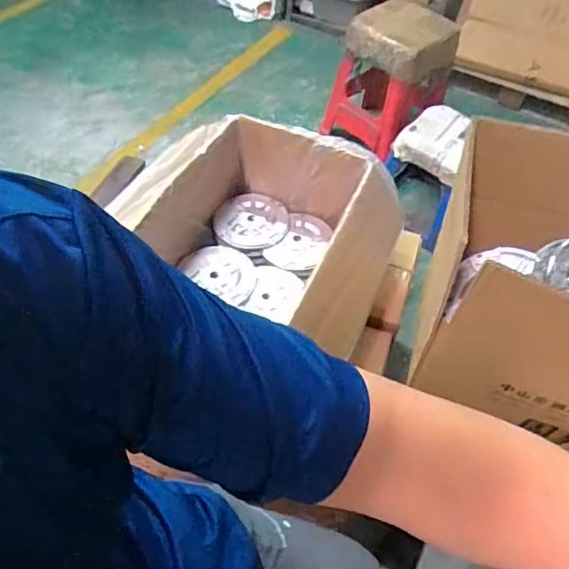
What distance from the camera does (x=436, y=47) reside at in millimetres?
1821

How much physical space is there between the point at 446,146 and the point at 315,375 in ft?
4.83

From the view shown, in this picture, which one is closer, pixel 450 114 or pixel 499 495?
pixel 499 495

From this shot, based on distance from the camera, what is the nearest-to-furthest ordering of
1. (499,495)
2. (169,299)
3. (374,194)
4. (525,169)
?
(169,299) → (499,495) → (525,169) → (374,194)

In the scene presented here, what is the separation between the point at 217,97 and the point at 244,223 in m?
1.39

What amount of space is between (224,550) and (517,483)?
359mm

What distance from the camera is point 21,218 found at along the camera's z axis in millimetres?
233

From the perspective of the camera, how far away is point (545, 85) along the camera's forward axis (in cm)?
218.8

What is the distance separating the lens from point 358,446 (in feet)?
1.03

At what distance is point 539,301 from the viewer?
0.54 meters

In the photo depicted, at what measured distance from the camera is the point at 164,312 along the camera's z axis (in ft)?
0.87

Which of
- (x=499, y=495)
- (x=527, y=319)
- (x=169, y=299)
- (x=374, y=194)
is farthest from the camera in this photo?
(x=374, y=194)

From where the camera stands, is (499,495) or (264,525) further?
(264,525)

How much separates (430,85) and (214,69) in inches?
42.70

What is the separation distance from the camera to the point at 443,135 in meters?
1.65

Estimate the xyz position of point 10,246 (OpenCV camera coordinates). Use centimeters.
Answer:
(-11.2, -1.6, 22.5)

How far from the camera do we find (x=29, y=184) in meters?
0.25

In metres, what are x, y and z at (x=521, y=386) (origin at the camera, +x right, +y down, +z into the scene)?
(0.280, 0.120, 0.649)

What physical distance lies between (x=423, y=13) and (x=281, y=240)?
137.6cm

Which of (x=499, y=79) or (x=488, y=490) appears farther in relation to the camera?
(x=499, y=79)

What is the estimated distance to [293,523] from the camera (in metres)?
0.67

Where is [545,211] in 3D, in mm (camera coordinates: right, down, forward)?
(365, -102, 769)

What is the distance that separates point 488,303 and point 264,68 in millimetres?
2006
